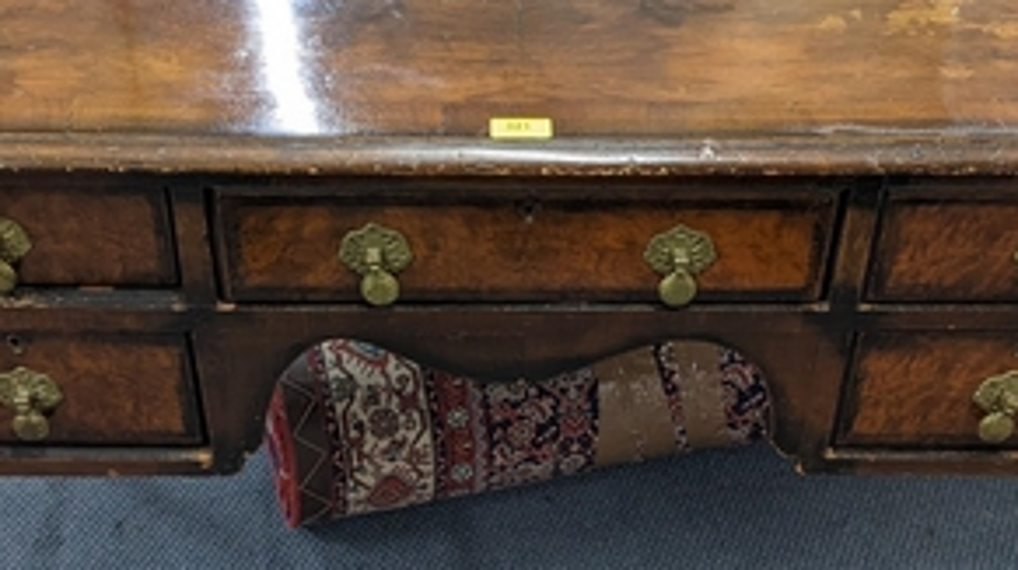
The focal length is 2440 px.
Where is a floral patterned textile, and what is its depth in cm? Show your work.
Location: (491, 424)
Edge pixels: (271, 445), (767, 400)
Size in the image = sqrt((767 - 271)**2 + (445 - 400)**2) = 498 px
Actual size ~ 50.8 cm
Distance = focal length * actual size / size in the image = 2440 * 50.8 / 498 = 248.9 cm
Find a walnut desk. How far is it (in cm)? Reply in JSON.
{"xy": [495, 145], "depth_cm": 175.8}
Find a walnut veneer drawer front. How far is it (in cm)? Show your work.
Location: (522, 253)
Edge pixels: (222, 239), (823, 253)
Size in the image = sqrt((823 - 222)**2 + (253 - 239)**2) = 601 px
Actual size ~ 45.2 cm
Distance = focal length * actual size / size in the image = 2440 * 45.2 / 601 = 183.5 cm
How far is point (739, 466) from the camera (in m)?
2.627
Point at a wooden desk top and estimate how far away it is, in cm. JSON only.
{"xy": [495, 1], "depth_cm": 190.3}
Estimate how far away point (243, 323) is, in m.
1.864
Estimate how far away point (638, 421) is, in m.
2.531
